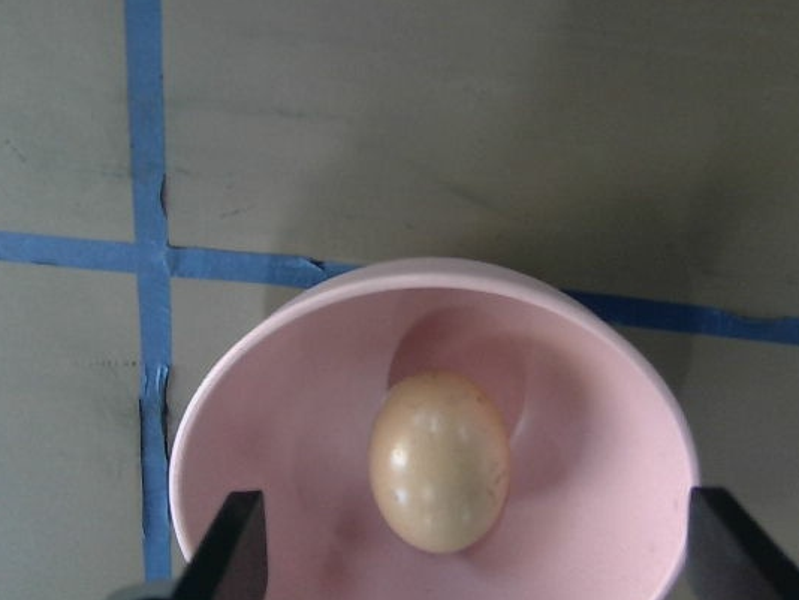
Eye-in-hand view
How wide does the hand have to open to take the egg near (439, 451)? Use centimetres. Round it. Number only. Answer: 4
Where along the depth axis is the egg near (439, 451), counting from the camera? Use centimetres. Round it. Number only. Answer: 19
